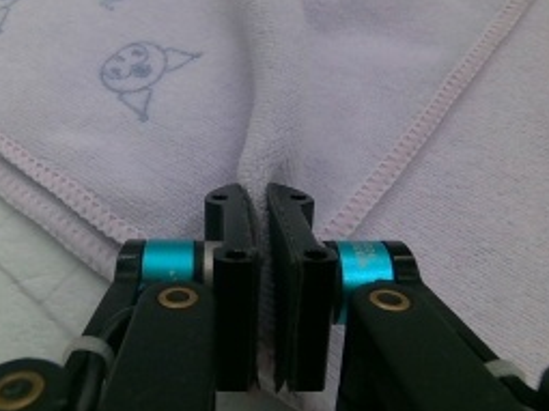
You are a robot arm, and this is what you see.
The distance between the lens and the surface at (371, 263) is 8.3 centimeters.
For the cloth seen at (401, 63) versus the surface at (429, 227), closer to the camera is the surface at (429, 227).
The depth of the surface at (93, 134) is 11.4 centimeters.
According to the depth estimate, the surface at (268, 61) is 13.3 centimeters from the camera.
